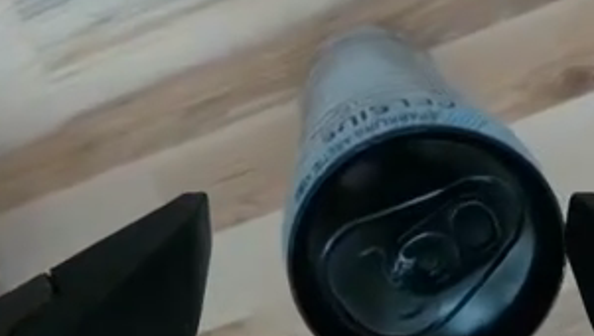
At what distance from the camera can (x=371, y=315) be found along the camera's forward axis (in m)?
0.118

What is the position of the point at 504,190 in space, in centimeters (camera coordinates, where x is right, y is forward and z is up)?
(3.6, 11.1, -0.4)

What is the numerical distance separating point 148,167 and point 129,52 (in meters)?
0.049

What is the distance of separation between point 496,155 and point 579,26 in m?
0.178

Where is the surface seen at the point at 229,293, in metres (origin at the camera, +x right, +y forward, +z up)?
(-0.030, 0.299, -0.056)

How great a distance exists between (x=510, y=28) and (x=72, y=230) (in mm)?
205

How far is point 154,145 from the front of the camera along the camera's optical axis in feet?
0.890

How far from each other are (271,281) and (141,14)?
131 mm

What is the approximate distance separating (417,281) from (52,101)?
196 millimetres

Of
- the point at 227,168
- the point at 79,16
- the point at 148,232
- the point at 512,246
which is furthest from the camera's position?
the point at 227,168

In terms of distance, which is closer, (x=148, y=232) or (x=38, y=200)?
(x=148, y=232)

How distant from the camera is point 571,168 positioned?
28.0cm

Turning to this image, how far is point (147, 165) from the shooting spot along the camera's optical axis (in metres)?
0.275

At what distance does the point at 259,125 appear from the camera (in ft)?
0.882

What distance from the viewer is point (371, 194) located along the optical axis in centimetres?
11.2

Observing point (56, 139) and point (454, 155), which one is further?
point (56, 139)

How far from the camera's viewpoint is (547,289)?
11.7 cm

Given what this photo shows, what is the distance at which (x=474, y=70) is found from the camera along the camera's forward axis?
0.262 m

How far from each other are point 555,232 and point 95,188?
0.211 meters

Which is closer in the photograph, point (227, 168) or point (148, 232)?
point (148, 232)

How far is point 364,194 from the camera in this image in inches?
4.42

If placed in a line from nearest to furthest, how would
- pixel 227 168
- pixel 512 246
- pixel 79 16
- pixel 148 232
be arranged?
pixel 148 232 → pixel 512 246 → pixel 79 16 → pixel 227 168

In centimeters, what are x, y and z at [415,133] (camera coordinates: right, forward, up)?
(2.0, 10.9, 0.6)
